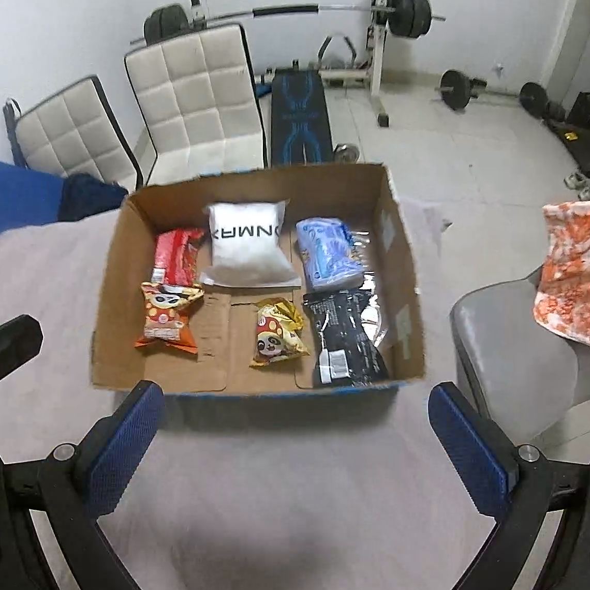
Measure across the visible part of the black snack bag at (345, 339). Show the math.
Physical size ≈ 11.1 cm
Edges: (340, 290), (351, 384)
Size in pixels = sqrt((351 - 340)^2 + (384 - 290)^2) = 95 px
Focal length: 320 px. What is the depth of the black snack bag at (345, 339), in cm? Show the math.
Depth = focal length * physical size / size in pixels = 320 * 11.1 / 95 = 37.4 cm
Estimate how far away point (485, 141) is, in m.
1.56
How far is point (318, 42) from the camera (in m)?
1.54
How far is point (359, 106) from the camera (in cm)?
172.9
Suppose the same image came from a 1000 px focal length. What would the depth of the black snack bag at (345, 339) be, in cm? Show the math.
Depth = focal length * physical size / size in pixels = 1000 * 11.1 / 95 = 116.8 cm
